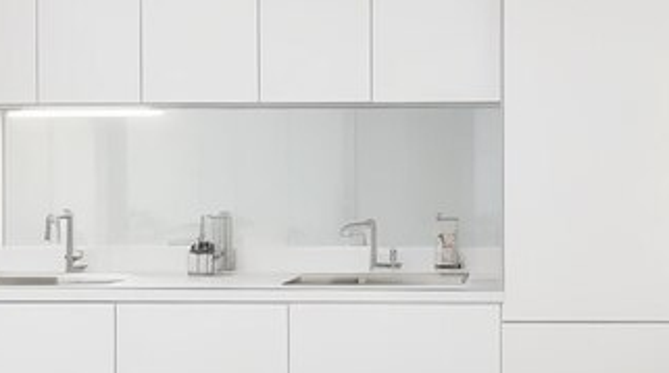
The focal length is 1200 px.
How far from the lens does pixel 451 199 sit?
4.62 meters

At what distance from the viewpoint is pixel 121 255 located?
480 centimetres

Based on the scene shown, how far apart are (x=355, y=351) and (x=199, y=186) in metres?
1.13

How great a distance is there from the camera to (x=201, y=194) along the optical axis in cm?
476

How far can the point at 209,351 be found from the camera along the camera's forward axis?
401cm

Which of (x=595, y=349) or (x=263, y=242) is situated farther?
(x=263, y=242)

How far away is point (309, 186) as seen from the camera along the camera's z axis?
4712 mm

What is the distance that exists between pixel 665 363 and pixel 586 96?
3.03ft

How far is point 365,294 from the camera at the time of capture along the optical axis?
3.95 meters

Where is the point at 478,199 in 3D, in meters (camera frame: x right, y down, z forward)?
(0.55, 0.05, 4.60)

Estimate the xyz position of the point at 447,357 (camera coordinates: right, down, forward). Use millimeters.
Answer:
(370, 564, 3930)

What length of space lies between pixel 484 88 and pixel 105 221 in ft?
5.39

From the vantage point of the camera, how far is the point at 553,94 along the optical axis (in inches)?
156

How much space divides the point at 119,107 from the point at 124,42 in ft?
0.97

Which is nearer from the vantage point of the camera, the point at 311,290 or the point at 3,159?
the point at 311,290

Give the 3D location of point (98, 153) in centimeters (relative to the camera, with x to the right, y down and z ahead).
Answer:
(-92, -13, 482)

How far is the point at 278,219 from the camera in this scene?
472 centimetres

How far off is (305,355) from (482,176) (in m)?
1.09

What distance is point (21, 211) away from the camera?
483 centimetres

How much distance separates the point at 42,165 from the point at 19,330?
948mm
